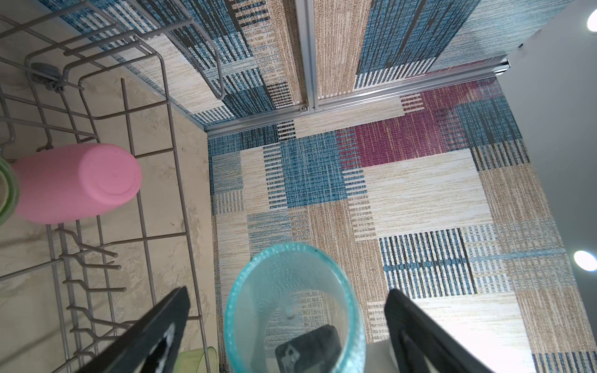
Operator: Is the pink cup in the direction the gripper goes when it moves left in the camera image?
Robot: yes
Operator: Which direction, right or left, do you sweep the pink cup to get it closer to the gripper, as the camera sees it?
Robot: right
